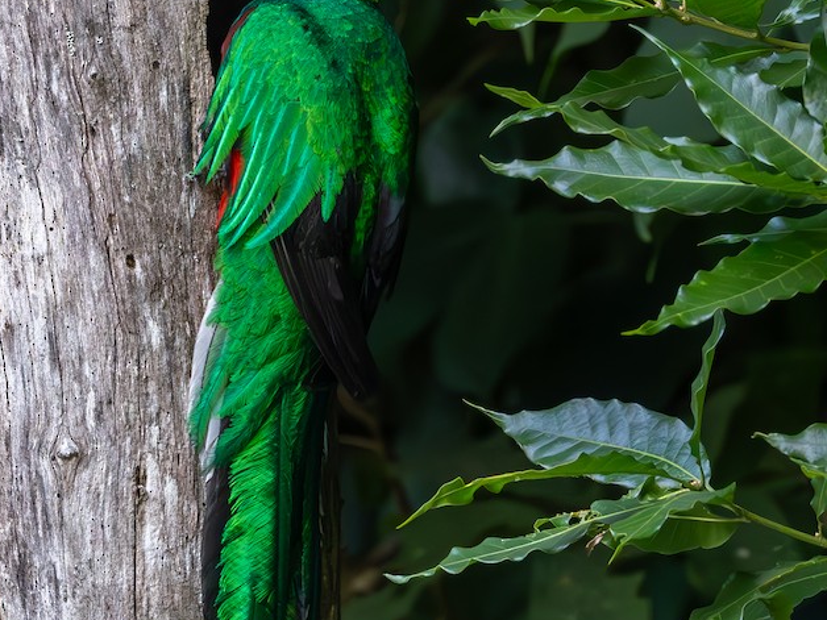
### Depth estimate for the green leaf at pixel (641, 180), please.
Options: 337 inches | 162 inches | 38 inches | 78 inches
38 inches

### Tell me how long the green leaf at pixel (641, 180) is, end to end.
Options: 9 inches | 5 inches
5 inches

